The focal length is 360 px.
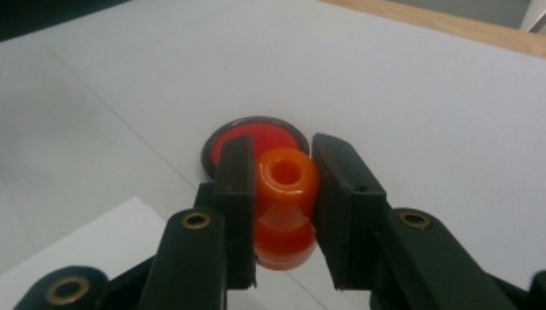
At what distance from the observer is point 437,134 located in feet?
0.818

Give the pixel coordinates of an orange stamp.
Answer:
(284, 201)

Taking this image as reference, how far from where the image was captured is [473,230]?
0.625 feet

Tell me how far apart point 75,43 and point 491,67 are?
1.411 ft

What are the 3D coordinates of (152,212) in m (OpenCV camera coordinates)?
(-0.072, 0.034, 0.208)

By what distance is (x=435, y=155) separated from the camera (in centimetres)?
23.3

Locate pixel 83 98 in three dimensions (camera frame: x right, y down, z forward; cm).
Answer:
(-17.1, -5.1, 30.8)

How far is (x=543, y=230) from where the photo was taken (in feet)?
0.619

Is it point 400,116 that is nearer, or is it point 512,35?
point 400,116

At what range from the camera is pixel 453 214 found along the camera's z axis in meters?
0.199

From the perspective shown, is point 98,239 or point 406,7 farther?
point 406,7

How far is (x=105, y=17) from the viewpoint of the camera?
0.450 m

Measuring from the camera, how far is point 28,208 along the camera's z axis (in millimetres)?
216

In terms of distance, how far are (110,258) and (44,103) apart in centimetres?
19.6

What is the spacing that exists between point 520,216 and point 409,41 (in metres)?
0.216

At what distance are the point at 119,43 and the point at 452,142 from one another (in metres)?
0.348

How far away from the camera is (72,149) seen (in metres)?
0.257
